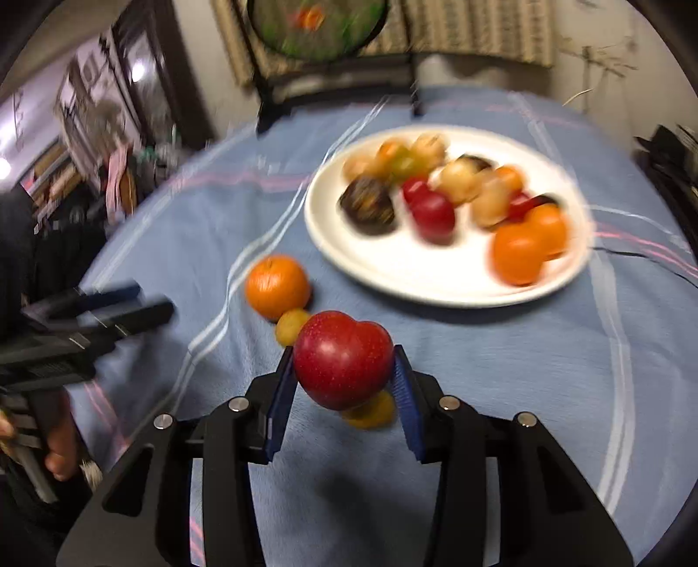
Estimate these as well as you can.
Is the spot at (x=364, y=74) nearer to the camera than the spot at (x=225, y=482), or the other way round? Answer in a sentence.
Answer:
Measured from the camera, the closer of the spot at (x=225, y=482) and the spot at (x=364, y=74) is the spot at (x=225, y=482).
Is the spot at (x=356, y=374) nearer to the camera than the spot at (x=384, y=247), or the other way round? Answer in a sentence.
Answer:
Measured from the camera, the closer of the spot at (x=384, y=247) and the spot at (x=356, y=374) is the spot at (x=356, y=374).
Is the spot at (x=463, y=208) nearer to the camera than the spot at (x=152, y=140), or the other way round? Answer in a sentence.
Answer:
Measured from the camera, the closer of the spot at (x=152, y=140) and the spot at (x=463, y=208) is the spot at (x=463, y=208).
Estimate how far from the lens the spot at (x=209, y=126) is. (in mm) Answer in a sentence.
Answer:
The estimated depth of the spot at (x=209, y=126) from the camera is 1340 millimeters.
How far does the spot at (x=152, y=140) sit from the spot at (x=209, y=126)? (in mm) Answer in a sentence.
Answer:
The distance of the spot at (x=209, y=126) from the spot at (x=152, y=140) is about 468 millimeters.
